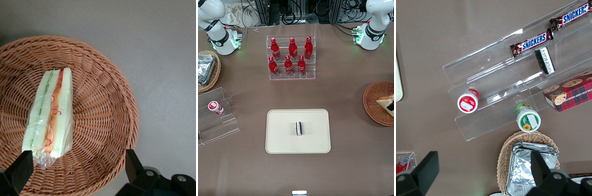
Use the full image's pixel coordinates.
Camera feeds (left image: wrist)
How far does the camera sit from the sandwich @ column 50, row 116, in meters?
0.22 meters

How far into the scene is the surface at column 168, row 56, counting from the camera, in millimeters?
301 millimeters

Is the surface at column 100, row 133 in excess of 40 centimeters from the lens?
no

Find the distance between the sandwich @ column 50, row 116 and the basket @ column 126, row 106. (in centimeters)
12 centimeters

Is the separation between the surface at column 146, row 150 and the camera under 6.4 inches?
no

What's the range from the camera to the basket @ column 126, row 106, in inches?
10 inches

